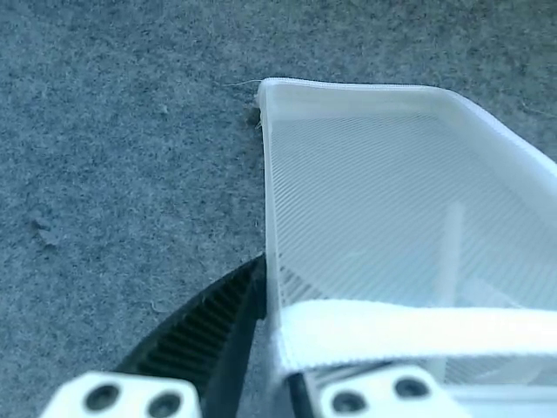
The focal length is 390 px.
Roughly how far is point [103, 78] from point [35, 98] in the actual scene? approx 5.1 centimeters
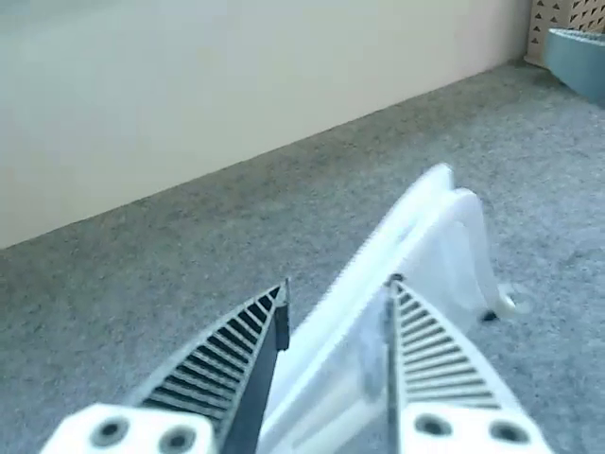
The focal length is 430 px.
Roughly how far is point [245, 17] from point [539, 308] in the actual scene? approx 39.7 centimeters
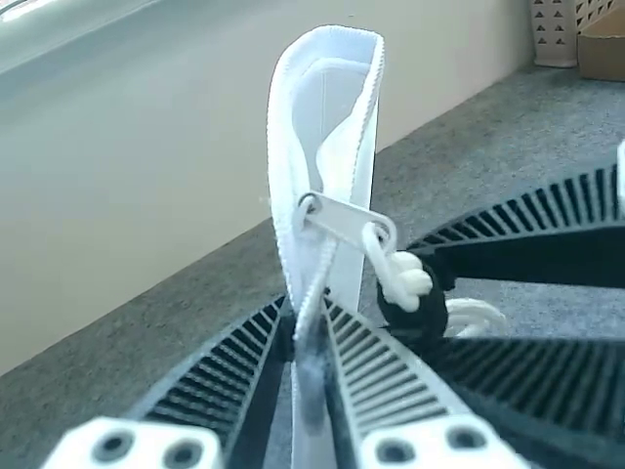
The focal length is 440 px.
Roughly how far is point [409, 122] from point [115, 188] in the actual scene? approx 37.4 centimeters
